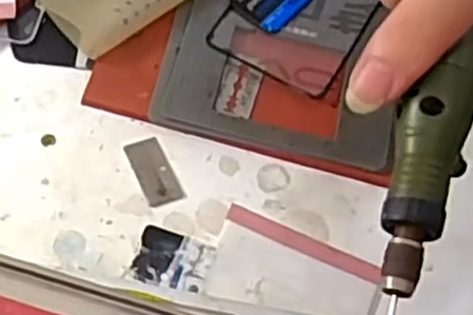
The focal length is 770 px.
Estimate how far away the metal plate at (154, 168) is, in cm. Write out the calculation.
Opposite edges: (139, 140), (169, 204)
Actual span ~ 3.6 cm
Span in the image = sqrt((169 - 139)**2 + (204 - 140)**2) = 71 px
Distance from the camera = focal length * actual span / span in the image = 770 * 3.6 / 71 = 39.0 cm
